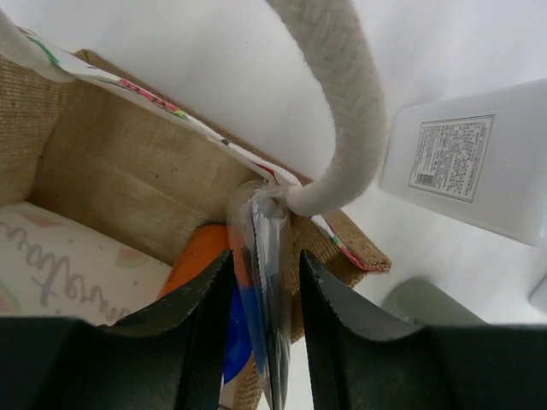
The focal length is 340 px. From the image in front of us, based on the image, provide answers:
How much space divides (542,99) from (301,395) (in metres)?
0.312

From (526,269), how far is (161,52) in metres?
0.387

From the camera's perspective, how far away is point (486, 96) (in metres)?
0.177

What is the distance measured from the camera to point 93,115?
10.02 inches

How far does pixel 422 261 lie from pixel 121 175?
0.906 feet

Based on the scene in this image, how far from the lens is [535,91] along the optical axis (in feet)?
0.487

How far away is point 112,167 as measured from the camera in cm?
26.4

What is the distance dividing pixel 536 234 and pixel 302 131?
178mm

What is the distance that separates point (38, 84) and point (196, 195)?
12.7 centimetres

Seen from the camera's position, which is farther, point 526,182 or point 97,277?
point 97,277

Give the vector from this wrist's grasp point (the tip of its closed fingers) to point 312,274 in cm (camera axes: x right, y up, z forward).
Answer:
(1.7, -0.2, -3.8)

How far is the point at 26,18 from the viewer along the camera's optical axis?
23.8cm

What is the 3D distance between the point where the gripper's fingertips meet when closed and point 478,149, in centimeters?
12.9

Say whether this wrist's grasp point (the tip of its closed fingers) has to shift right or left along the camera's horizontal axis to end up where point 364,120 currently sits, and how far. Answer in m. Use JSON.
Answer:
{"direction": "right", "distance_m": 0.019}

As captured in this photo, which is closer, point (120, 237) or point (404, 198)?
point (404, 198)

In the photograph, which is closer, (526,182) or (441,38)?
(526,182)

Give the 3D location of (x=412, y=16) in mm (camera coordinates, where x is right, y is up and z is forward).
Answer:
(112, 154, 267)

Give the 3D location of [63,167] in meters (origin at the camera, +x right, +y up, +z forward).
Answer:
(-0.164, 0.031, 0.260)

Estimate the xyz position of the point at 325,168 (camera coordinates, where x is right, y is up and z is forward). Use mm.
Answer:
(44, 33, 286)

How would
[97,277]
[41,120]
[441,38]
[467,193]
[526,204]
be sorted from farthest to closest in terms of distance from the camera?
1. [441,38]
2. [97,277]
3. [41,120]
4. [467,193]
5. [526,204]

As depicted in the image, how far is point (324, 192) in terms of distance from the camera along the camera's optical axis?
0.086m

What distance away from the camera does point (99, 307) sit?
22.4 cm

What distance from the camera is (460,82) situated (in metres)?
0.282

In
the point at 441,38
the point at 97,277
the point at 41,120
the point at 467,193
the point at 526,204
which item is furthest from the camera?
the point at 441,38

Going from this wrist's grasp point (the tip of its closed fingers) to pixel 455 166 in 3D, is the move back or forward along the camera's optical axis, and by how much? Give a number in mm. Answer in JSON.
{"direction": "forward", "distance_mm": 46}

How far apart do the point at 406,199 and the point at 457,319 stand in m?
0.098

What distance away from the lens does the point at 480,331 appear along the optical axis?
33 mm
